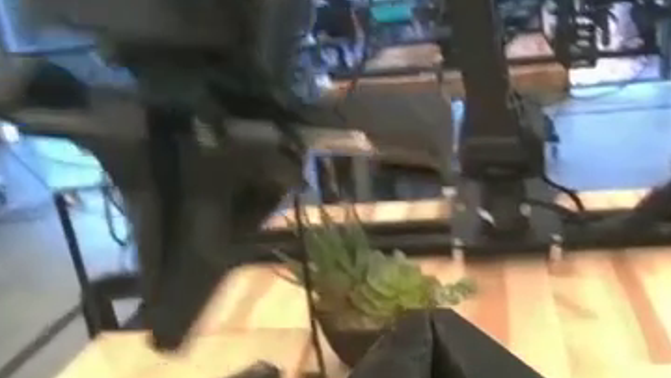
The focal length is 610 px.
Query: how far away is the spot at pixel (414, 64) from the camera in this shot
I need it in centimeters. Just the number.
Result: 208.6
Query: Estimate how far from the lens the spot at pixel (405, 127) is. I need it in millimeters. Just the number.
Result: 190
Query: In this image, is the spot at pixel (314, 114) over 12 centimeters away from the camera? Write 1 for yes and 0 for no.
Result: 1
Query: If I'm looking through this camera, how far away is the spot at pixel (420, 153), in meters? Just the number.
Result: 0.196
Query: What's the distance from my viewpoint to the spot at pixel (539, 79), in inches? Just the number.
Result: 71.1
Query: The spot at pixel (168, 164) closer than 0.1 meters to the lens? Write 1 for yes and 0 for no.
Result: 0
